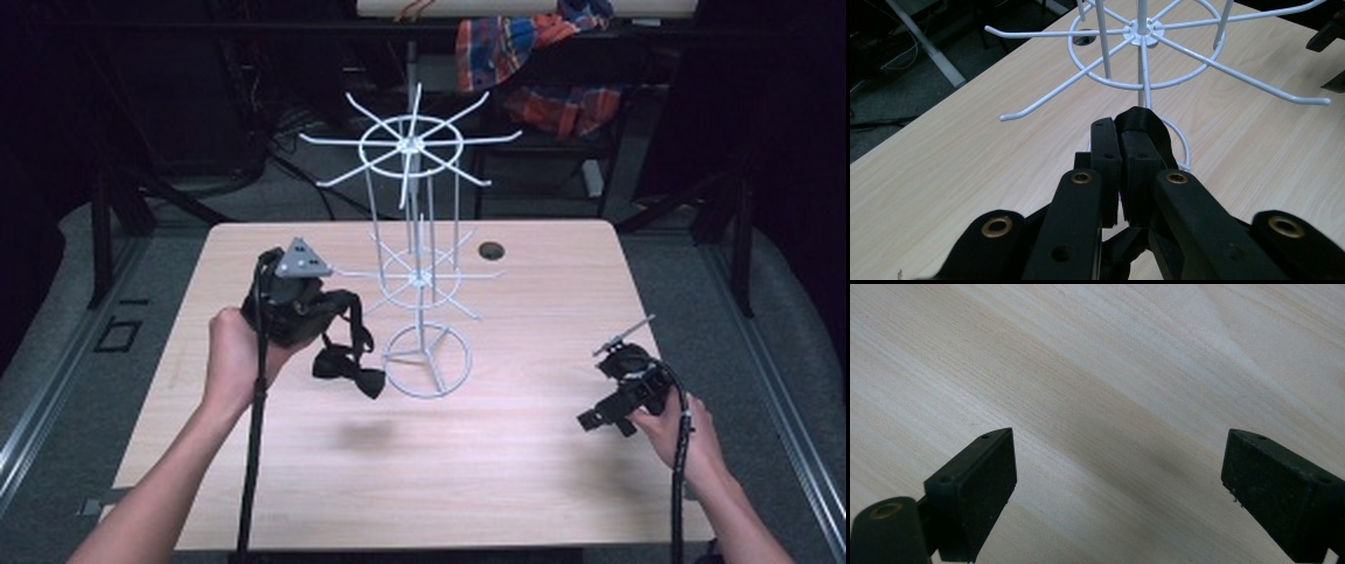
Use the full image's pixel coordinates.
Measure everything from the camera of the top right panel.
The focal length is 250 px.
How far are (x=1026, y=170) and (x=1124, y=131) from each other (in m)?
0.273

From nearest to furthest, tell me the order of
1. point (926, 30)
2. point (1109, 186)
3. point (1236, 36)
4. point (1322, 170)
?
point (1109, 186)
point (1322, 170)
point (1236, 36)
point (926, 30)

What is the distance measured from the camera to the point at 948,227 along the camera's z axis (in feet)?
1.076

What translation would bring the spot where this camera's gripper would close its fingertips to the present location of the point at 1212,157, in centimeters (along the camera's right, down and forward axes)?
(14.2, 2.2, 22.3)

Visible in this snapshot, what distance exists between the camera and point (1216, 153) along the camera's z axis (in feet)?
1.108

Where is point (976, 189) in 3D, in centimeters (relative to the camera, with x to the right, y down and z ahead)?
(-16.8, 6.9, 35.1)

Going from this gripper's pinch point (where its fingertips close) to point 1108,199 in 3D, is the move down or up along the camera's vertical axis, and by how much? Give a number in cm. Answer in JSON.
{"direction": "down", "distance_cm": 1.8}

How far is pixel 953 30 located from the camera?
1.605 meters

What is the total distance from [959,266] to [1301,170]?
385 millimetres

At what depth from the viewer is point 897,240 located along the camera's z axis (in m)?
0.326

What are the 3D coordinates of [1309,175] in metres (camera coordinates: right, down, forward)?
(0.260, 0.043, 0.309)

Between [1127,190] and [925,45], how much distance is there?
1766 mm

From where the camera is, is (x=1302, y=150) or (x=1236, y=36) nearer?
(x=1302, y=150)

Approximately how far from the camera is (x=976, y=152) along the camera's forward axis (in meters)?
0.382

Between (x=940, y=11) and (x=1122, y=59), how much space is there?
1.786m

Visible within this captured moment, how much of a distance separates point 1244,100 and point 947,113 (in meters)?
0.477

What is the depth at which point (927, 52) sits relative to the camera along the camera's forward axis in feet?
4.887

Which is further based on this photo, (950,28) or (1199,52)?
(950,28)

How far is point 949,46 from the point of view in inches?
59.90

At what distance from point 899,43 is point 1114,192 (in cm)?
207.0

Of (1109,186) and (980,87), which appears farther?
(980,87)

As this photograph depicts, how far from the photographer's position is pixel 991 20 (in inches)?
61.85

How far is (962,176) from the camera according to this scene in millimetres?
363

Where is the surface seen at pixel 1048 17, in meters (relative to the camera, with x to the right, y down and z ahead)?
(-0.306, -0.776, 1.587)

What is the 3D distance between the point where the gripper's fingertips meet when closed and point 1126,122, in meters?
0.012

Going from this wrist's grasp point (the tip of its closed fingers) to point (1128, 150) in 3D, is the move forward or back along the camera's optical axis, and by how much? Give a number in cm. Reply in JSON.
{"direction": "back", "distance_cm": 2.1}

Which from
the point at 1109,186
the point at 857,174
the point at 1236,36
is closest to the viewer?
the point at 1109,186
